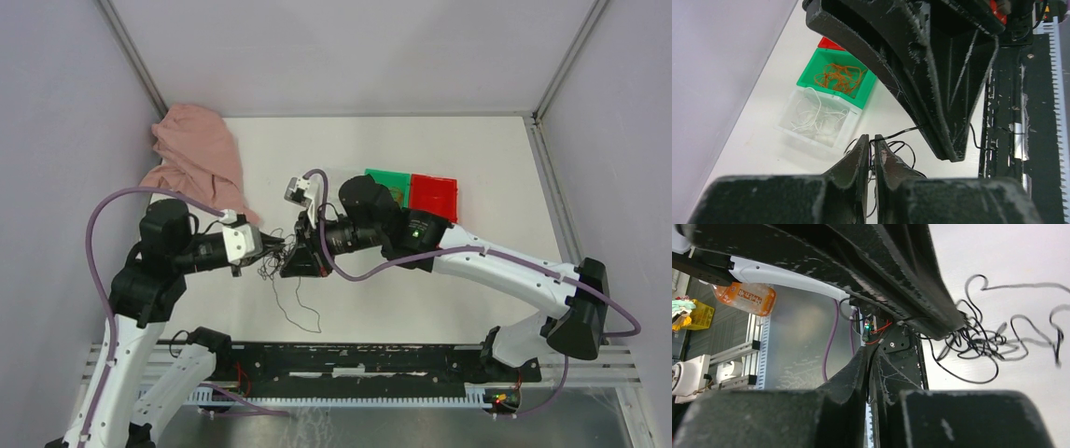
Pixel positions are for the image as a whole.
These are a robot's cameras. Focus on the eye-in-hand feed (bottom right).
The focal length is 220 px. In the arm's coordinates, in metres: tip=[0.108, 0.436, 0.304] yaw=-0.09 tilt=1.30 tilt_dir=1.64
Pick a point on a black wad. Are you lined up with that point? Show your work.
Black wad: pixel (984, 338)
Where the gripper would land if it went straight down: (954, 387)
Gap right in the image ≈ 0.060 m
Gap up in the image ≈ 0.078 m
Image right, in the arm's axes = (cos(yaw), sin(yaw)) = (cos(-0.09), sin(-0.09)) = (0.996, -0.090)
Image up, in the arm's axes = (-sin(yaw), cos(yaw)) = (0.090, 0.996)
Move = gap right × image right + gap up × image up = 0.060 × (0.996, -0.090) + 0.078 × (0.090, 0.996) = (0.067, 0.072) m
Goal = tip + move = (0.108, 0.436) + (0.067, 0.072) = (0.175, 0.508) m
Length of the move = √(0.067² + 0.072²) = 0.098 m
Lined up (within 0.02 m)? 0.098 ≥ 0.02, so no
